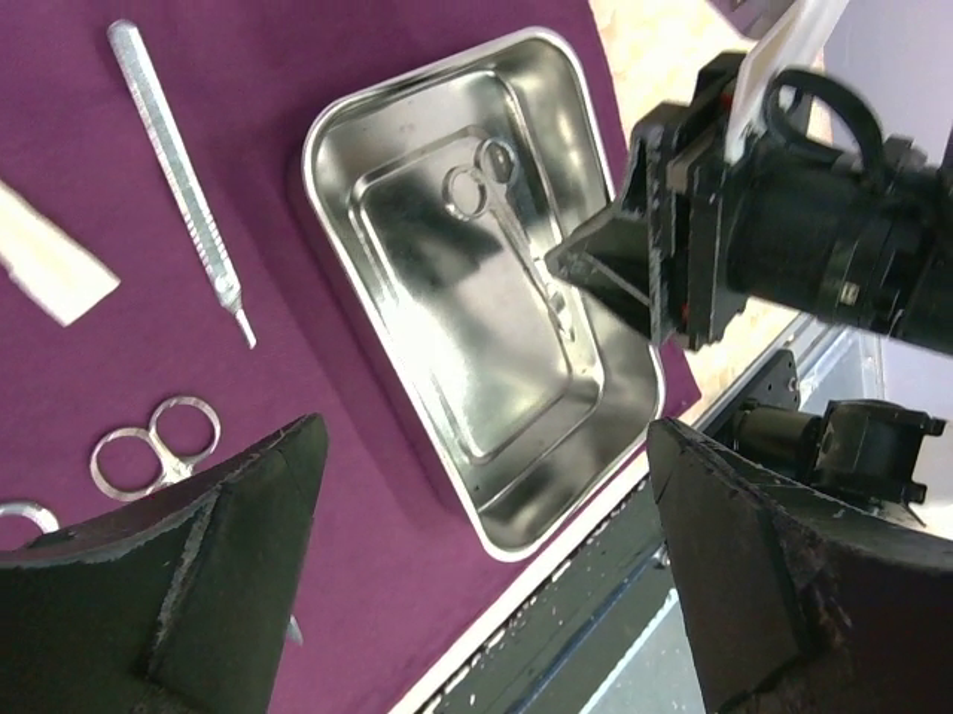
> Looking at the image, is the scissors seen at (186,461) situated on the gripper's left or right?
Left.
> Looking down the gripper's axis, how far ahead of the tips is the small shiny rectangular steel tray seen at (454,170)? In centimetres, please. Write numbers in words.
Nineteen centimetres.
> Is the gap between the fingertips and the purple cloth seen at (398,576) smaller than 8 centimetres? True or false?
False.
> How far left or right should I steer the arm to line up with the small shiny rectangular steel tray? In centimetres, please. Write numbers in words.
Left by two centimetres.
